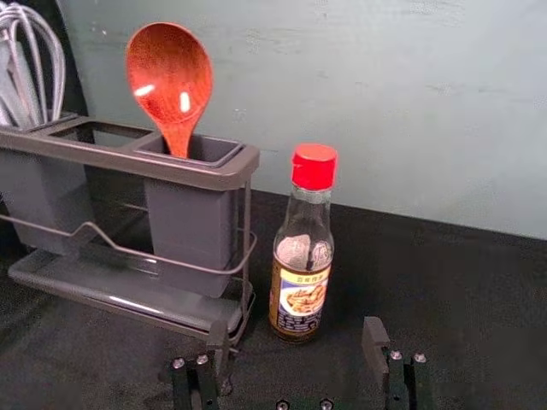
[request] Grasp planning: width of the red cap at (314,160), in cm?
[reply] 2.7 centimeters
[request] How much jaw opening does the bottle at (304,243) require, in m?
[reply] About 0.043 meters, judging by the image.
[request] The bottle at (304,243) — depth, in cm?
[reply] Somewhere near 23.9 centimeters.
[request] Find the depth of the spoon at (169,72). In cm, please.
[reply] It's roughly 24.2 centimeters from the lens.
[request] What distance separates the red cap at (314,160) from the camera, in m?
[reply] The red cap at (314,160) sits about 0.212 meters away.
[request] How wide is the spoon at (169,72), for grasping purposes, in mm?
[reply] Looks like 60 millimeters.
